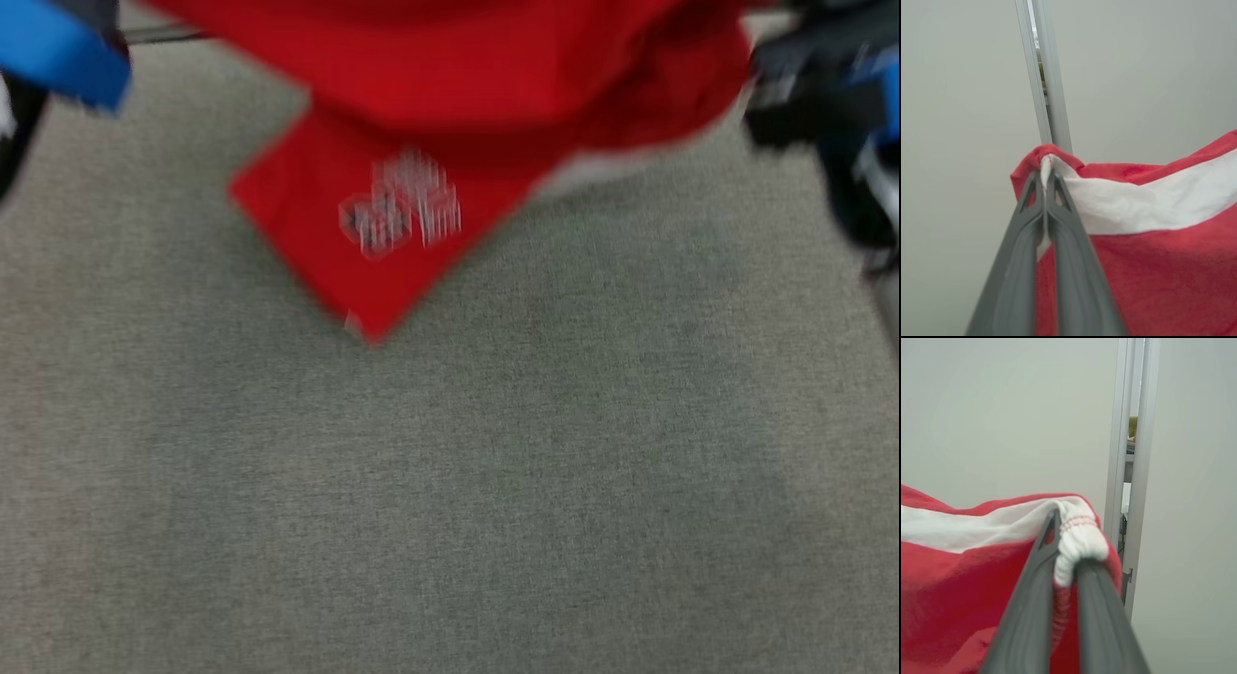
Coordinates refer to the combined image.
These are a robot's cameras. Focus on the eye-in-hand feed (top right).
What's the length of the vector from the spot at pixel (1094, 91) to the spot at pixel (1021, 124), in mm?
roughly 213 mm
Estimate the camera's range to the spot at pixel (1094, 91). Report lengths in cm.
The depth is 57.8 cm.
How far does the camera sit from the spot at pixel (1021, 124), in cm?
The depth is 49.1 cm.
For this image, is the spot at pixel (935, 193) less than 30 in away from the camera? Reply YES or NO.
YES
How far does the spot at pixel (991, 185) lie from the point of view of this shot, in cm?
Approximately 47.5 cm.
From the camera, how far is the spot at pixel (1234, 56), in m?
Maybe 0.809 m.
